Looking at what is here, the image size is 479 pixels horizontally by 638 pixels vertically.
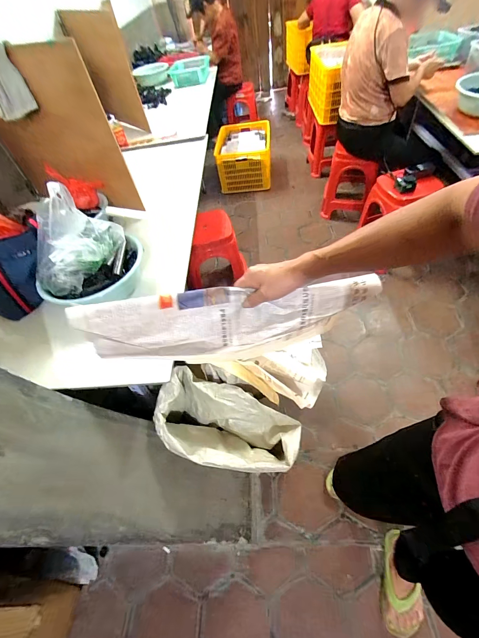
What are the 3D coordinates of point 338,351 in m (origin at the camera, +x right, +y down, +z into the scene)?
(0.474, 0.157, 1.389)

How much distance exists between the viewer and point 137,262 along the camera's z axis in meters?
0.842

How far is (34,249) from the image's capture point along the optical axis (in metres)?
0.780

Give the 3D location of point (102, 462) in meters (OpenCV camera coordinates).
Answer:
(-0.321, 0.336, 0.676)

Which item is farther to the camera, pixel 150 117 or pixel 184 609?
pixel 150 117

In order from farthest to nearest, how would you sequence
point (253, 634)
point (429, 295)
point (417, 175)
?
point (429, 295)
point (417, 175)
point (253, 634)

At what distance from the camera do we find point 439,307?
1544mm

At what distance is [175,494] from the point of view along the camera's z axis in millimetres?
747

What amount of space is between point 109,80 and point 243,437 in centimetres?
187.8

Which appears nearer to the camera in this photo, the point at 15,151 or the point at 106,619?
the point at 106,619

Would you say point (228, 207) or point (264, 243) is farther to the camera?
point (228, 207)

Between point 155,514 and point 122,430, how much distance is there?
21.4 cm

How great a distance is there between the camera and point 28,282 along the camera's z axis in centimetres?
81.9

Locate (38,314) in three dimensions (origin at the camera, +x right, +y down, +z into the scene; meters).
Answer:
(-0.592, -0.013, 0.851)

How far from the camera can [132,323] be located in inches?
18.55

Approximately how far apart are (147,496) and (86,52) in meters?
1.987

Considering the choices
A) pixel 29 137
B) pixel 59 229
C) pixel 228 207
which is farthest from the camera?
pixel 228 207

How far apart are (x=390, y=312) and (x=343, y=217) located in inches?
30.64

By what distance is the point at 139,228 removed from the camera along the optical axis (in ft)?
3.881

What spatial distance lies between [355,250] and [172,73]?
2.587m

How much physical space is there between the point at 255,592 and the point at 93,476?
0.699m

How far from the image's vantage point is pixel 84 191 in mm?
1055

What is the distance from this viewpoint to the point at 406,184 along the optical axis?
1345 mm
